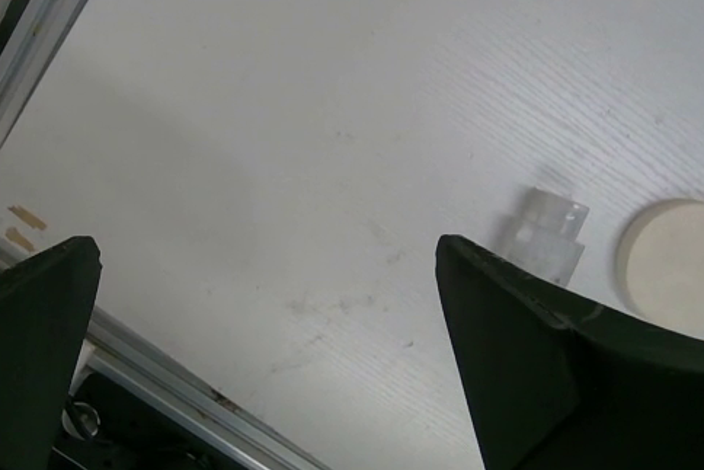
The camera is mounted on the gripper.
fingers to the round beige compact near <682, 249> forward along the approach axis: 12 centimetres
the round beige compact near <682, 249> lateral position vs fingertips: Right 28 centimetres
